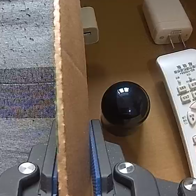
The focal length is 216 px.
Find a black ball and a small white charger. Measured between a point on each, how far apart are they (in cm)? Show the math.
Black ball: at (125, 106), depth ≈ 15.0 cm
Small white charger: at (89, 25), depth ≈ 20.3 cm
Difference in the image plane ≈ 7.2 cm
Depth difference = 20.3 - 15.0 = 5.3 cm
Straight-line distance = √(difference in the image plane² + depth difference²) = √(7.2² + 5.3²) = 8.9 cm
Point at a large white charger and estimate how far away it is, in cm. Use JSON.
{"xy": [167, 18], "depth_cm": 19.8}
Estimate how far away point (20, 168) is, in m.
0.079
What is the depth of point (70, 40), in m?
0.109
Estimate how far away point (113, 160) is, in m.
0.086
